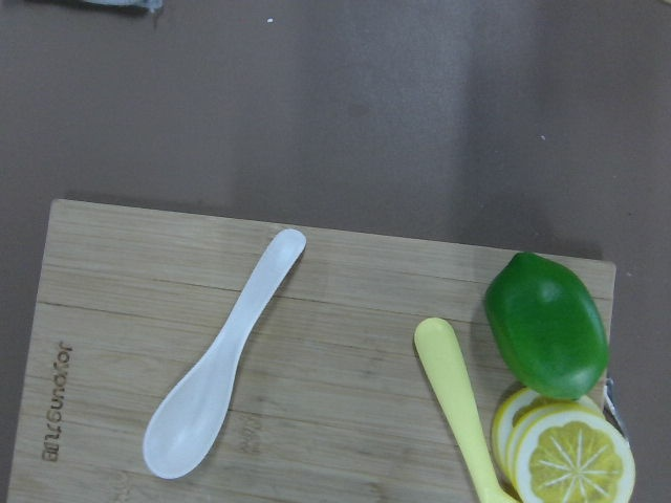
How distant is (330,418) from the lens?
26.9cm

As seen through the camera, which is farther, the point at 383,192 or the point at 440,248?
the point at 383,192

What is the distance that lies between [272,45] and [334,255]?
0.459 ft

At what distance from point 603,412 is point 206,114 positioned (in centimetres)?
28.9

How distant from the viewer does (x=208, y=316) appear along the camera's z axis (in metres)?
0.279

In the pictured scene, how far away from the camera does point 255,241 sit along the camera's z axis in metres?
0.280

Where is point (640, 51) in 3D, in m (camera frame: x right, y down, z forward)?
(0.177, -0.116, 0.282)

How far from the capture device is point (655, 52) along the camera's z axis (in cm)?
28.1

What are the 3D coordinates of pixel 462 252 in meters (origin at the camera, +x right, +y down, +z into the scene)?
(0.070, 0.001, 0.268)

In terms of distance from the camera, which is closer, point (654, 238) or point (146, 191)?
point (654, 238)

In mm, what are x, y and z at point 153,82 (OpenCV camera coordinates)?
(-117, -107, 310)

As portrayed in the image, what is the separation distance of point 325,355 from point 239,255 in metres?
0.076

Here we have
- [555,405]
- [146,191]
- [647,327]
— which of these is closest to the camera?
[555,405]

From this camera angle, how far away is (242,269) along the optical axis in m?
0.280

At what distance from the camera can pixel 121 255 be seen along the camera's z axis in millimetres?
287

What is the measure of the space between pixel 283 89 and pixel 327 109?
1.21 inches

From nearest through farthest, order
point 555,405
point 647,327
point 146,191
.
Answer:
1. point 555,405
2. point 647,327
3. point 146,191

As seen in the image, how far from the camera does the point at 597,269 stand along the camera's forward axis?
26.1 centimetres

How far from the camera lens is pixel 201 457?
0.258 metres

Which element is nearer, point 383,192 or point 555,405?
point 555,405

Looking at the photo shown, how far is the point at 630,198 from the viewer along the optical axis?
0.276 meters

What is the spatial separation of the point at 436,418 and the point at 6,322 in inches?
10.64

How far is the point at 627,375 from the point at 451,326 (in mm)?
103
